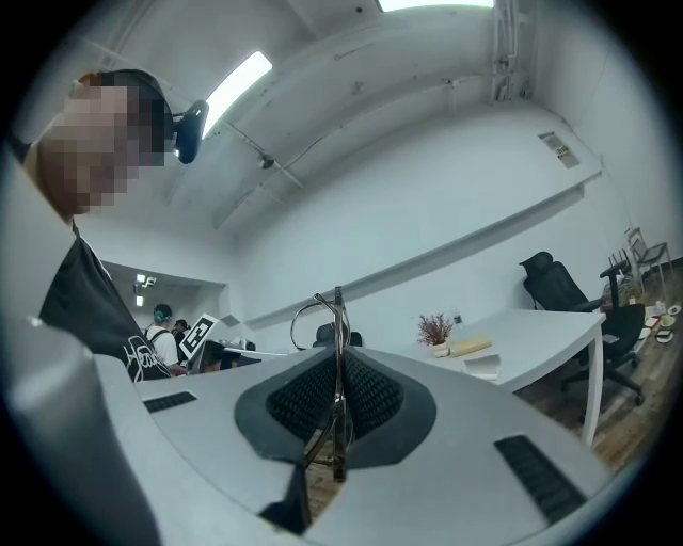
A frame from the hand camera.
- What's the depth of point x=481, y=231 in this frame (metres)? Roughly is fine.
- 1.2 metres
- Give the depth of point x=274, y=231 relative to the camera. In metres, please. Roughly is fine.
- 2.2 metres
- Which one's nearer, point x=410, y=249 or point x=247, y=238?
- Point x=410, y=249
